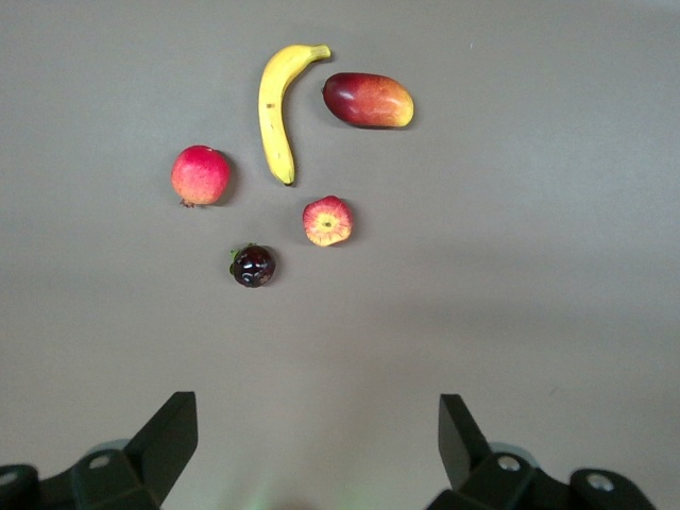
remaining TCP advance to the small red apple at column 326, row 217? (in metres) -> 0.388 metres
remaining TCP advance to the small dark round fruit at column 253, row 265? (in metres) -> 0.412 metres
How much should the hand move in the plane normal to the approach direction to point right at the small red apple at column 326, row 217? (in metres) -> left 0.012 metres and up 0.084 metres
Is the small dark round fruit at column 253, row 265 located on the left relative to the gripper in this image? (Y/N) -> Y
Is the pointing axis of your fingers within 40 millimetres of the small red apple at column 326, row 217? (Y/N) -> N
